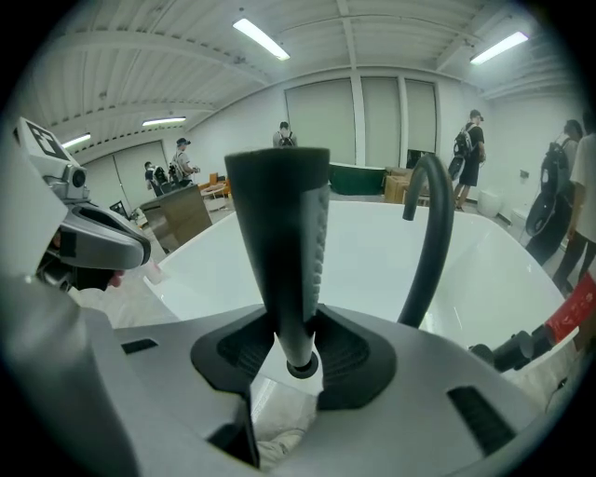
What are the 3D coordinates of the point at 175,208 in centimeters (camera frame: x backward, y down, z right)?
(-109.8, -26.9, -118.8)

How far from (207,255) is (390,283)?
34.04 inches

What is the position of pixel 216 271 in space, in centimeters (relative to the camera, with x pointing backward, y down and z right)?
(-44.3, 12.4, -28.4)

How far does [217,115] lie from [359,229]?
5.254 meters

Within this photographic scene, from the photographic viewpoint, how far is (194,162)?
4.417m

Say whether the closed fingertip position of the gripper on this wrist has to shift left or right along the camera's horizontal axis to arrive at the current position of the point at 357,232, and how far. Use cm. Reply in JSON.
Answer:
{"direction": "right", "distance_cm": 32.7}

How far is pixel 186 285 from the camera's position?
35.6 cm

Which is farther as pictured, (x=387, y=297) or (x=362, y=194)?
(x=362, y=194)

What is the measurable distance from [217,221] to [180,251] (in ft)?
7.494

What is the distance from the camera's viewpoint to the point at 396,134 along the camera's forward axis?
88.99 inches

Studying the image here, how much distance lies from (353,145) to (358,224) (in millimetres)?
3032

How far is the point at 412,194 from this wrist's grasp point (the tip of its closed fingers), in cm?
27.8

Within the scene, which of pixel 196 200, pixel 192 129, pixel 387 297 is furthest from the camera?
pixel 192 129

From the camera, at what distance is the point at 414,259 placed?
62.2 cm

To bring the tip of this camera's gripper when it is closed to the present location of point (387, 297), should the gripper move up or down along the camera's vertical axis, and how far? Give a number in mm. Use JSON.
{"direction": "down", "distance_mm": 264}

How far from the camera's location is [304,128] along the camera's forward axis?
2.905 meters

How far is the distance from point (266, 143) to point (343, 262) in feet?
12.539

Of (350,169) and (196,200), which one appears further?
(350,169)

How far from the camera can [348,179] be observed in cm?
252.1

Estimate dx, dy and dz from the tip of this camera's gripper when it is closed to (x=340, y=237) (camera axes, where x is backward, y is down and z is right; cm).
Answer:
(-66.0, -4.6, 24.3)

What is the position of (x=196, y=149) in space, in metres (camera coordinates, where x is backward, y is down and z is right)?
(-4.055, -3.200, -3.739)

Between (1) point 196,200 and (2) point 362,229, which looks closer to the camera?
(2) point 362,229

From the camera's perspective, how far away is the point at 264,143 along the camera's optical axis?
333.0 cm

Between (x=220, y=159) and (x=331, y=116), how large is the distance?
3.654 meters

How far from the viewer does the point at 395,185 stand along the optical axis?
5.358 feet

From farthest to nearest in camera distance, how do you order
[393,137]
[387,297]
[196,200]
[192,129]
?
[192,129]
[393,137]
[196,200]
[387,297]

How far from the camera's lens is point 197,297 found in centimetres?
33.6
